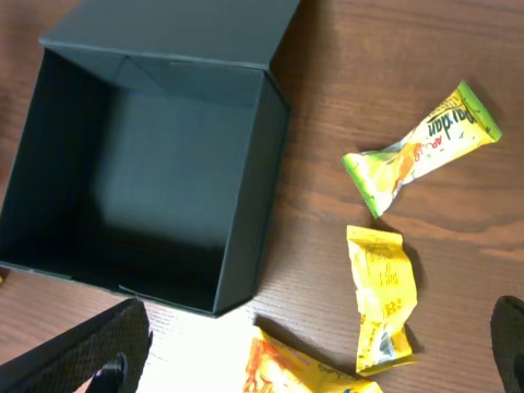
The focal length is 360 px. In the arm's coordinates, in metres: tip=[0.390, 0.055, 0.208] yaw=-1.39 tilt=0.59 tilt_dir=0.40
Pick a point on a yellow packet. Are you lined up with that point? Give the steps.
Yellow packet: pixel (381, 266)
Where the gripper would land: (350, 273)
Error right in the picture ≈ 0.024 m
Error up in the picture ≈ 0.006 m
Picture right, in the arm's axes = (cos(yaw), sin(yaw)) = (cos(-1.39), sin(-1.39)) = (0.180, -0.984)
Picture up, in the arm's axes = (-sin(yaw), cos(yaw)) = (0.984, 0.180)
Move = error right × picture right + error up × picture up = 0.024 × (0.180, -0.984) + 0.006 × (0.984, 0.180) = (0.010, -0.023) m
New position = tip + move = (0.390, 0.055) + (0.010, -0.023) = (0.400, 0.032) m
Length of the move = √(0.010² + (-0.023)²) = 0.025 m
Lined up (within 0.02 m)? 0.025 ≥ 0.02, so no
